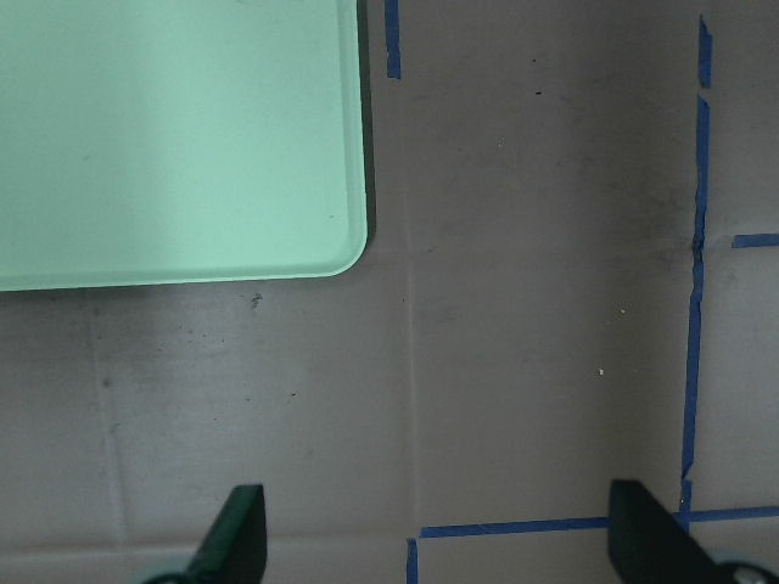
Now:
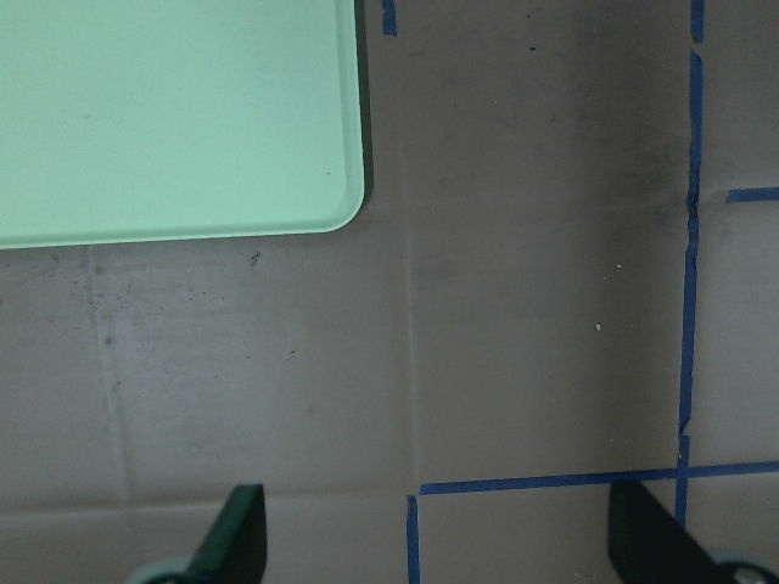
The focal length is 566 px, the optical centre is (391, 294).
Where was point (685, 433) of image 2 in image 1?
[688, 478]
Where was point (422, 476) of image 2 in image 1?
[423, 519]
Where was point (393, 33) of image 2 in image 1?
[398, 76]
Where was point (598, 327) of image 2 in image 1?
[600, 372]
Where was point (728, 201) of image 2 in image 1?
[733, 246]
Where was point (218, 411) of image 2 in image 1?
[217, 454]
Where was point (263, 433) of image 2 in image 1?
[262, 476]
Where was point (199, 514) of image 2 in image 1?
hidden
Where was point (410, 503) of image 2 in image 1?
[410, 546]
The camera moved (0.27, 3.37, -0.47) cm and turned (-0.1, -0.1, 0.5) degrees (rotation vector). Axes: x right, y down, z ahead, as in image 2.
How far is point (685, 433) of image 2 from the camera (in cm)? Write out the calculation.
In image 1: (688, 478)
Lens distortion: small
Without the rotation = (688, 478) rotated by (0.1, 0.1, -0.5) degrees = (691, 474)
Parallax in y = 474 - 433 = 41 px
Pixels from centre = 474 - 294 = 180 px
Depth = (focal length × move down - pixels from centre × move ahead) / parallax = (566 × 3.37 - 180 × (-0.47)) / 41 = (1907.42 - (-84.6)) / 41 = 1992.02 / 41 = 48.6 cm
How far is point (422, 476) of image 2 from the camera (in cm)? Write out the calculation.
In image 1: (423, 519)
Lens distortion: small
Without the rotation = (423, 519) rotated by (0.1, 0.1, -0.5) degrees = (426, 518)
Parallax in y = 518 - 476 = 42 px
Pixels from centre = 518 - 294 = 224 px
Depth = (focal length × move down - pixels from centre × move ahead) / parallax = (566 × 3.37 - 224 × (-0.47)) / 42 = (1907.42 - (-105.28)) / 42 = 2012.7 / 42 = 47.9 cm
